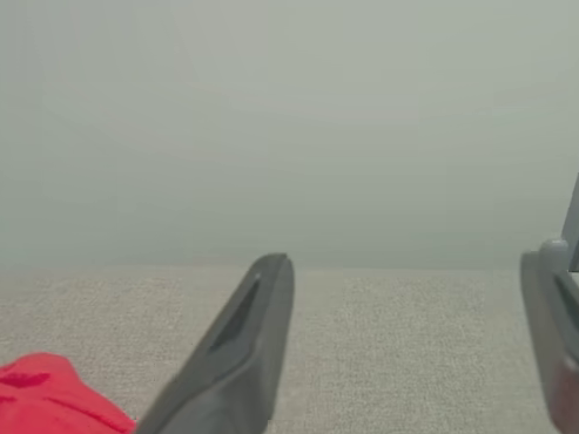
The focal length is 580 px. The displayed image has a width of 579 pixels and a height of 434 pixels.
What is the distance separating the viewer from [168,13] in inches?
24.98

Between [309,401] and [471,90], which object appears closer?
[309,401]

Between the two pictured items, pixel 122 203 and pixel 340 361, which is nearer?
pixel 340 361

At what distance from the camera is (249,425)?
8.2 cm

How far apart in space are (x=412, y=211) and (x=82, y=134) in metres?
0.391

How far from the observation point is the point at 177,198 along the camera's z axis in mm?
738

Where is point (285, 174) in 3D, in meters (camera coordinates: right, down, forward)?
(-0.002, -0.051, 0.713)

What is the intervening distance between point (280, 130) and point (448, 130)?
0.197 meters

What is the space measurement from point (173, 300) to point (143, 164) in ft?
1.040

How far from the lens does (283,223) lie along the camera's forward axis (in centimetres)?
74.7

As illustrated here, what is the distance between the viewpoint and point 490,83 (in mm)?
642

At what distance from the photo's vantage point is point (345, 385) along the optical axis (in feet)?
1.119

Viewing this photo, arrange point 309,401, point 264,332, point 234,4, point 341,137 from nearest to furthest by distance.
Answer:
point 264,332, point 309,401, point 234,4, point 341,137

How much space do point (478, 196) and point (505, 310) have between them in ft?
1.093

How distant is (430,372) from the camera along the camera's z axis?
1.133 ft

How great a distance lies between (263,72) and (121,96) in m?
0.156

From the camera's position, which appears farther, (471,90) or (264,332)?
(471,90)

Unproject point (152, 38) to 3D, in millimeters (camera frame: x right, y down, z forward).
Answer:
(-139, -186, 648)

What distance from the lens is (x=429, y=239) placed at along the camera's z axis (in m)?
0.748

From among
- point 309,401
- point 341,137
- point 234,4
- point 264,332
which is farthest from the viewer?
point 341,137

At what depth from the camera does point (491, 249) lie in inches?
29.56

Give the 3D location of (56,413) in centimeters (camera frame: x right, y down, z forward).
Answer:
(-10.5, 9.1, 28.9)

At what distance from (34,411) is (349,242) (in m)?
0.508
